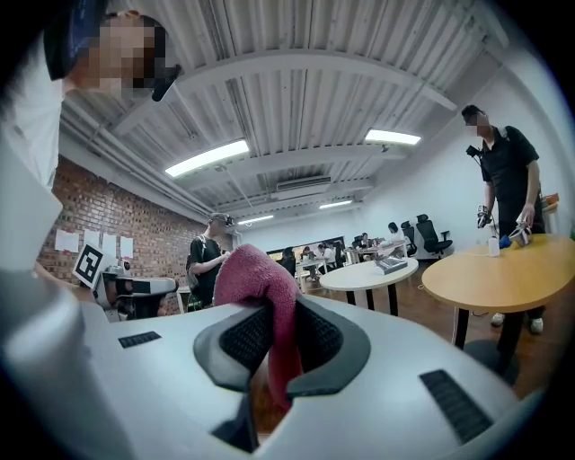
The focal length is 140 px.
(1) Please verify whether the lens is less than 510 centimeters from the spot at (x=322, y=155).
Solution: Yes.
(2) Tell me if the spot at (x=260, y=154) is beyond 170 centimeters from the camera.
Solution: Yes.
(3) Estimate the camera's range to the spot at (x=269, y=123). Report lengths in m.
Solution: Close to 1.800 meters.
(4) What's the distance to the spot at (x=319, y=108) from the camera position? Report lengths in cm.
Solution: Around 162.7 centimeters.
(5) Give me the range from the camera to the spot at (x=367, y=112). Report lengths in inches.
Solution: It's about 66.4 inches away.
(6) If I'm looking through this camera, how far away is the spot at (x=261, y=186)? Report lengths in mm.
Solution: The depth is 3625 millimeters.
